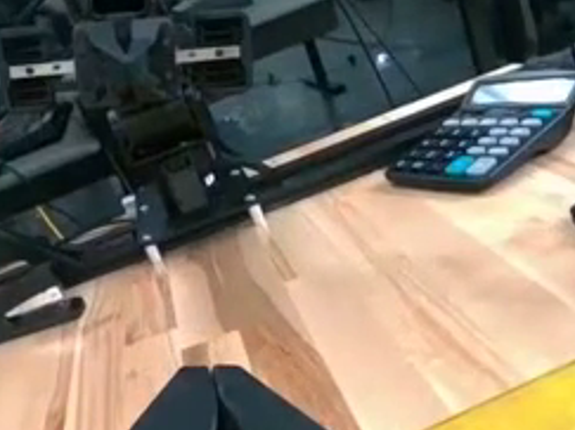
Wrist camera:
Does the camera see pixel x=431, y=31 from a shorter distance than pixel x=55, y=322?
A) Yes B) No
-> B
Relative to pixel x=313, y=261, how far back does pixel x=211, y=126 sit?
A) 21.2 cm B) 37.4 cm C) 66.2 cm D) 12.0 cm
-> D
Could you estimate how far pixel x=62, y=36 is from the camera?
A) 26.3 cm B) 56.0 cm C) 119.2 cm
-> B
What is the distance between the camera and pixel x=457, y=168?
A) 66.6 cm B) 312.7 cm C) 677.6 cm D) 144.3 cm
-> A
How far is pixel x=469, y=353 from pixel x=457, y=168?
A) 25.4 cm B) 12.0 cm
-> A
Roughly how far is pixel x=55, y=322 from pixel x=431, y=31 in the actual scene?
A) 763.0 cm B) 333.9 cm C) 504.7 cm D) 1153.5 cm
-> B
How far is pixel x=469, y=353 from me, looking through this camera?
A) 44.2 cm B) 31.3 cm C) 62.4 cm
-> A
Give me the direct distance from pixel x=313, y=261 to pixel x=62, y=36.
A) 26.0 cm B) 51.8 cm
-> A
